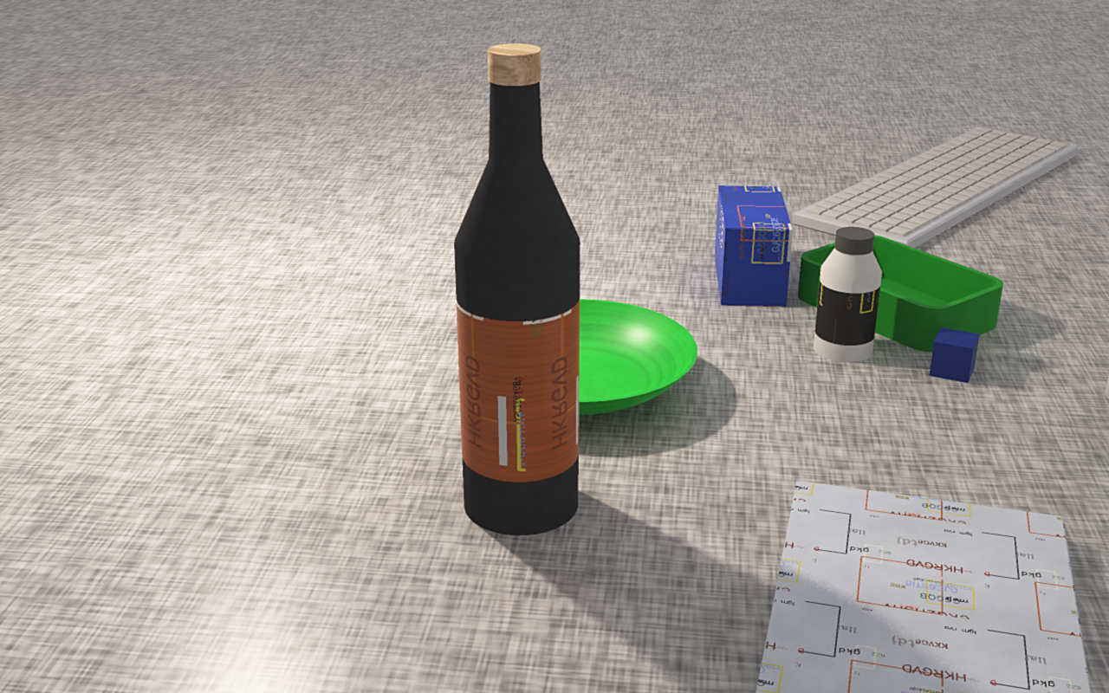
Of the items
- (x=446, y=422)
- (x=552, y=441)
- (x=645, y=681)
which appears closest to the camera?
(x=645, y=681)

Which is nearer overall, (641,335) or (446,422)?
(446,422)

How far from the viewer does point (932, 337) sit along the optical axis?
1.049m

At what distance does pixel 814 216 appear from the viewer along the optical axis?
1.312 meters

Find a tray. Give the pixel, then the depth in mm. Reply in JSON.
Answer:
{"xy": [921, 287], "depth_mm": 1160}

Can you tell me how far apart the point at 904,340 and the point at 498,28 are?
1357 millimetres

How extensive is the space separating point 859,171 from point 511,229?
0.863m

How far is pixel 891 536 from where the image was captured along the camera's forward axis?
30.75 inches

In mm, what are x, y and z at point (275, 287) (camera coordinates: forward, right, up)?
(1182, -259, 55)

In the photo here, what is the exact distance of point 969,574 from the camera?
2.445 feet

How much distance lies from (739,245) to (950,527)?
391 mm

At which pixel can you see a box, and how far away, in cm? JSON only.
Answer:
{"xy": [752, 246], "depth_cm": 111.5}

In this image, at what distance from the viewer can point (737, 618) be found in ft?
2.413

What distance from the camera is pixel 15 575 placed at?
2.542 ft

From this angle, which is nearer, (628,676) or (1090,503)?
(628,676)

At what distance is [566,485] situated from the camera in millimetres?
813

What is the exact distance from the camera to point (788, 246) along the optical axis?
111.3 cm

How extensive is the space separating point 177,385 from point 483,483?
1.068 feet

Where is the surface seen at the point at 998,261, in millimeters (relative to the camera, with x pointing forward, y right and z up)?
(1238, 432, 83)
